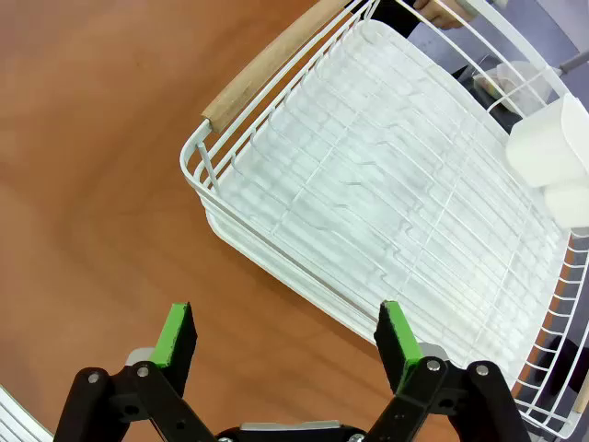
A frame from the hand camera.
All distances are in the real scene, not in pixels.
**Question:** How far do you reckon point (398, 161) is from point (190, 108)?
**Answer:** 20.9cm

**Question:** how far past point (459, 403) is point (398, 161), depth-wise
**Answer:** 22.0cm

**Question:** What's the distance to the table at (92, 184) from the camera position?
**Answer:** 27.1cm

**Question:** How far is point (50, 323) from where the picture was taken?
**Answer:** 24.9cm

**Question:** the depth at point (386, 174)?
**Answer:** 30.6cm

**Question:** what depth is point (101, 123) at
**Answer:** 28.1cm

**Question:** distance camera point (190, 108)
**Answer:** 29.7cm

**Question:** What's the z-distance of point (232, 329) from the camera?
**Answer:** 27.4cm

